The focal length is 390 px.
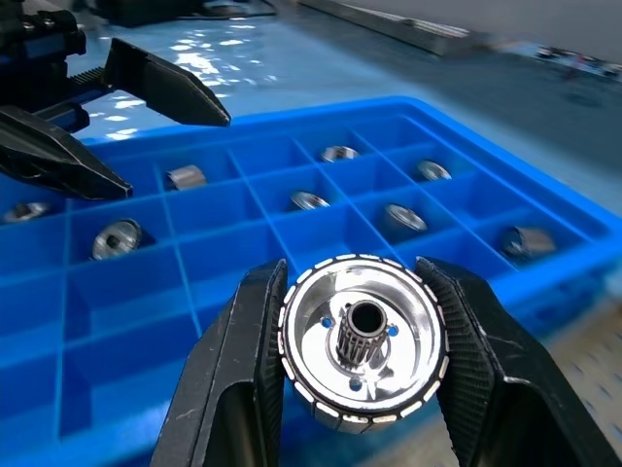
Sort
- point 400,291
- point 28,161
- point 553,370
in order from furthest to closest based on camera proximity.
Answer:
point 28,161 → point 400,291 → point 553,370

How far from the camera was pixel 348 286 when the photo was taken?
0.089m

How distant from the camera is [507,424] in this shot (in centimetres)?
6.3

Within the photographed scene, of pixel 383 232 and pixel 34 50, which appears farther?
pixel 383 232

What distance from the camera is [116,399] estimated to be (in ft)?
0.522

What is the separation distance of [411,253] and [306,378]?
0.141 metres

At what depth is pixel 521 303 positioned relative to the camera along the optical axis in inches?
6.22

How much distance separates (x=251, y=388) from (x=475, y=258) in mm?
178

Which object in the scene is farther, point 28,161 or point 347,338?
point 28,161

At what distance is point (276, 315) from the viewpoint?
0.266 ft

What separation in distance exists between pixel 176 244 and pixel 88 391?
0.076 meters

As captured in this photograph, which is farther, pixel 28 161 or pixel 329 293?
pixel 28 161

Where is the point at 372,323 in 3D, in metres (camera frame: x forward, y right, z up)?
(0.078, 0.014, -0.018)

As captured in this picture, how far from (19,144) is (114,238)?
0.083 meters

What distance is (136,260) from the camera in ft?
0.629

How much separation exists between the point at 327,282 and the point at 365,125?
24.5 cm

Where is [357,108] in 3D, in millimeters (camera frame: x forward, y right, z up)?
(299, 42, 99)

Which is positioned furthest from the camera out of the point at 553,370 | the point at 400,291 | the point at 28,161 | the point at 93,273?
the point at 93,273

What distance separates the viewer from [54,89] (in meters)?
0.173

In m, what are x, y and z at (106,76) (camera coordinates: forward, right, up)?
(0.191, -0.100, 0.080)

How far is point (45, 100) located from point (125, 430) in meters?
0.148

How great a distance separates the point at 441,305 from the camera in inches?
3.29

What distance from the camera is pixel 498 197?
9.62 inches
